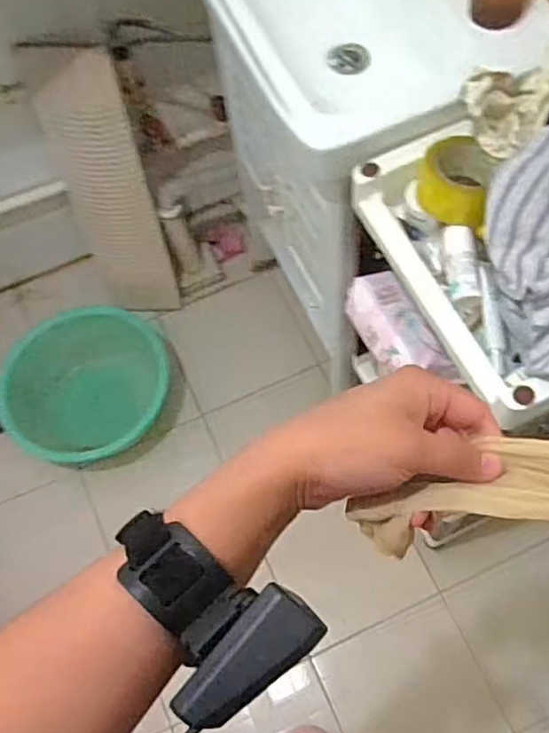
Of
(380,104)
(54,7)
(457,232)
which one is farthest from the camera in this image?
(54,7)

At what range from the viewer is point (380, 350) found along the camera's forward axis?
0.87 meters

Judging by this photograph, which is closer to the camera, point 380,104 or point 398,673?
point 380,104

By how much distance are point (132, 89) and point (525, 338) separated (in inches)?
37.88

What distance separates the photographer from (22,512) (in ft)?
4.37

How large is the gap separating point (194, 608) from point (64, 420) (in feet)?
3.86

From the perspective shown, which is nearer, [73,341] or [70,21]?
[70,21]

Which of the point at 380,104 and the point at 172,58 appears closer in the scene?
the point at 380,104

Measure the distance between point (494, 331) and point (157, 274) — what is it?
3.120 ft

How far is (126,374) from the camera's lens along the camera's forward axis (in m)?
1.40

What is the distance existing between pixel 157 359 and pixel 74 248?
0.30 m

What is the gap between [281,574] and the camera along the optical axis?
1258mm

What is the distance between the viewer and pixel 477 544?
1265 mm

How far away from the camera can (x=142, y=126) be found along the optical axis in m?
1.36

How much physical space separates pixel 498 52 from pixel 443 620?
38.73 inches

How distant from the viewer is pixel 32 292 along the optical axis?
4.969 ft

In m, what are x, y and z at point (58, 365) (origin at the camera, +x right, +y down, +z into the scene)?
(-0.438, 0.009, 1.375)

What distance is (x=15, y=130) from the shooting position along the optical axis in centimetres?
124.3

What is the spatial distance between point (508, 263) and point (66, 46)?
2.731 ft

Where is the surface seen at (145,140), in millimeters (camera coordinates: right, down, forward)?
(-245, -430, 1365)

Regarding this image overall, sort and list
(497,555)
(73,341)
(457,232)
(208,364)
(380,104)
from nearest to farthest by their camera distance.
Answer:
(457,232) → (380,104) → (497,555) → (73,341) → (208,364)

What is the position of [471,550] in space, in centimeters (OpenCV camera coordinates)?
(41.3, 38.8, 126.3)

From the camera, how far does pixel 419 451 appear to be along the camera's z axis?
0.28 meters
